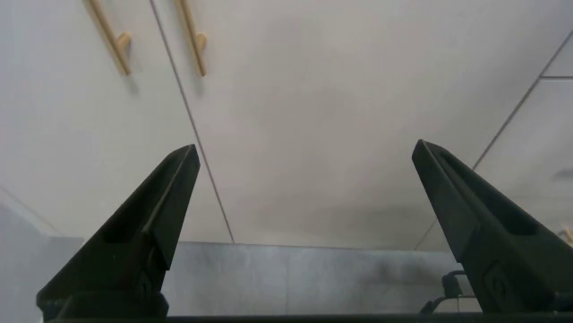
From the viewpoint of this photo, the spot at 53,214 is 63.9 centimetres away.
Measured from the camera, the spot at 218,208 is 58.1 centimetres away.
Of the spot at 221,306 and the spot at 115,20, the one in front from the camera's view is the spot at 115,20.
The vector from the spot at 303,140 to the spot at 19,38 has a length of 34.6 centimetres.
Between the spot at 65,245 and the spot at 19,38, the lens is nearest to the spot at 19,38.
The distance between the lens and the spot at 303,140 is 41.9 centimetres.
